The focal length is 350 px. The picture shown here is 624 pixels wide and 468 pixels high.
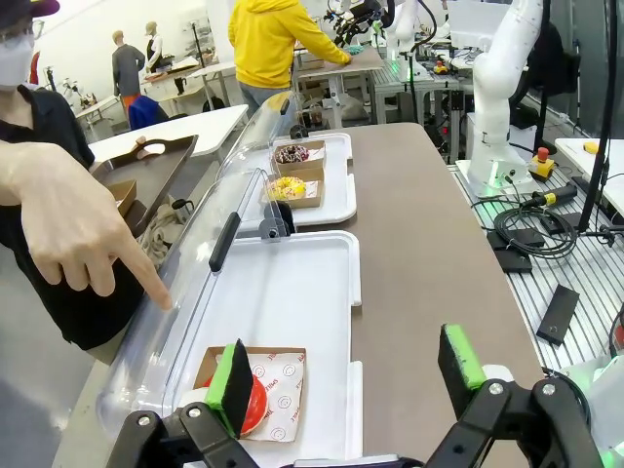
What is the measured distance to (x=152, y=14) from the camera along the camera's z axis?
3828mm

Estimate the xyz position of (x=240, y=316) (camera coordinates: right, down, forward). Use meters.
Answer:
(-0.113, 0.124, 0.548)

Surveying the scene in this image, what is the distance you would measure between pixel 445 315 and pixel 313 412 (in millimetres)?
238

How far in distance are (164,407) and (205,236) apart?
0.662ft

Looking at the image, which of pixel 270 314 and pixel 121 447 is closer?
pixel 121 447

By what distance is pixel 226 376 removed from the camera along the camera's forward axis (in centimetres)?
11.3

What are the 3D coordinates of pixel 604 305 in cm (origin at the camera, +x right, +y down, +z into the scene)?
(64.1, 14.6, 57.3)

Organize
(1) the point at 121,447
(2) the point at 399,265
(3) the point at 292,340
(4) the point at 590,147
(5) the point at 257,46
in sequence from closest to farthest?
(1) the point at 121,447 → (3) the point at 292,340 → (2) the point at 399,265 → (4) the point at 590,147 → (5) the point at 257,46

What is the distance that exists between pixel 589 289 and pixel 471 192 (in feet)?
1.573

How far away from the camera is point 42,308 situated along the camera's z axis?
202.2 centimetres

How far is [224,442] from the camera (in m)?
0.080

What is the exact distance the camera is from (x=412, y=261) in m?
0.593

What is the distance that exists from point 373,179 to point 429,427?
590 mm

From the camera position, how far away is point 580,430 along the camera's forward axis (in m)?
0.062

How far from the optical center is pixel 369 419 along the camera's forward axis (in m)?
0.386

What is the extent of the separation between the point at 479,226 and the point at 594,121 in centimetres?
337.8

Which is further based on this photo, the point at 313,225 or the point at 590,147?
the point at 590,147

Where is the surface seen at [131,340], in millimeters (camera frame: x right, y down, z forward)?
(-178, 101, 310)

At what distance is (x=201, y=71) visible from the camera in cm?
351.7

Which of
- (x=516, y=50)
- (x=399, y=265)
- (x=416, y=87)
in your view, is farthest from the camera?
(x=416, y=87)

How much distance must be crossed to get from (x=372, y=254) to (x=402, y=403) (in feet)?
0.936

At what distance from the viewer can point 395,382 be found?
0.420m
